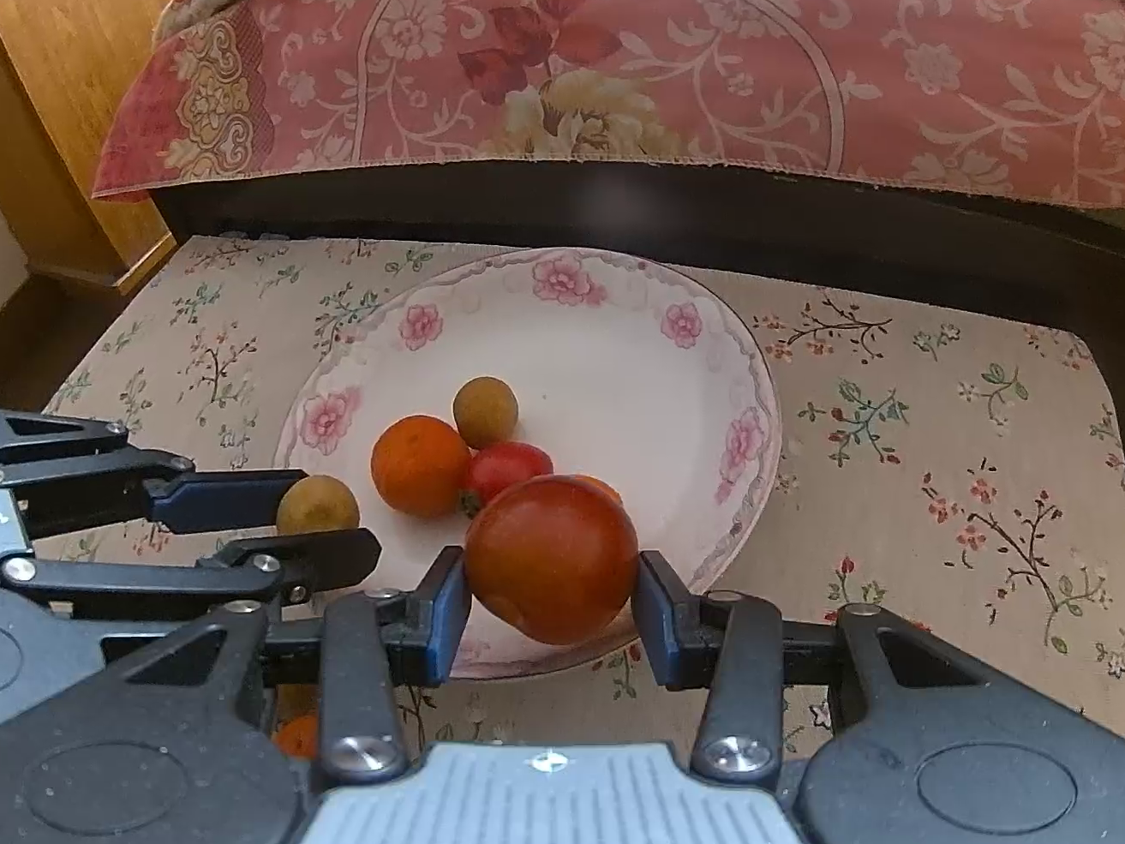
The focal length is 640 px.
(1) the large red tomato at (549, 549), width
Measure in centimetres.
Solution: Something like 3.6 cm.
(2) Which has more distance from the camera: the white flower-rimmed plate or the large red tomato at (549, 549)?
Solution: The more distant is the white flower-rimmed plate.
